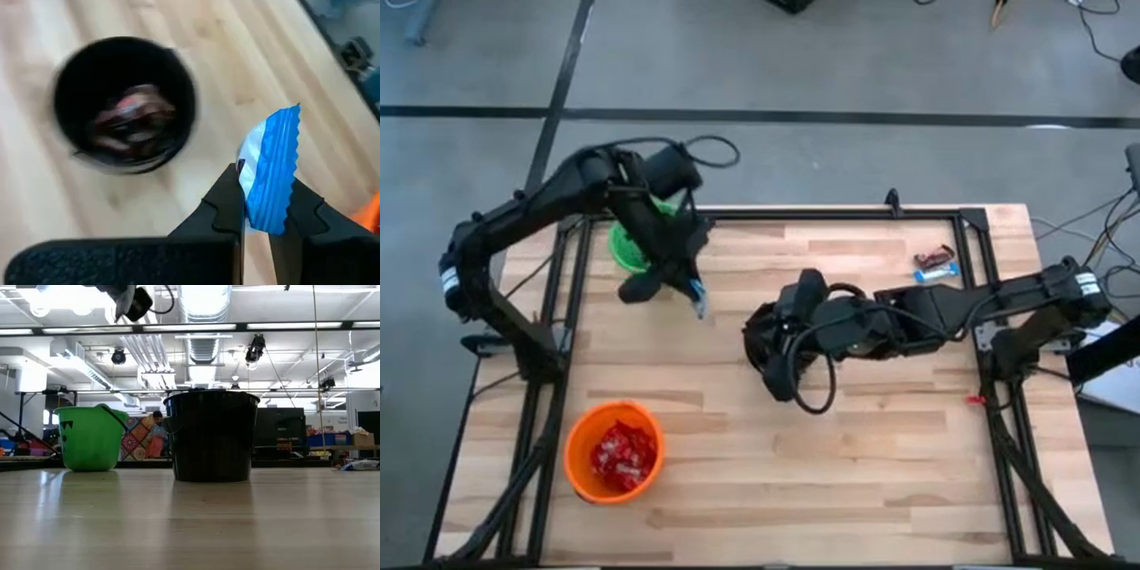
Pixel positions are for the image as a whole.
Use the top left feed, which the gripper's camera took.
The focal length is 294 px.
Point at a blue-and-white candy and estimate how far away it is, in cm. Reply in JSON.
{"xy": [270, 170], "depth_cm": 7.7}
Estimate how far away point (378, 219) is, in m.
0.396
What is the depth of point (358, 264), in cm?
4.0
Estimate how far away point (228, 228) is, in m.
0.061
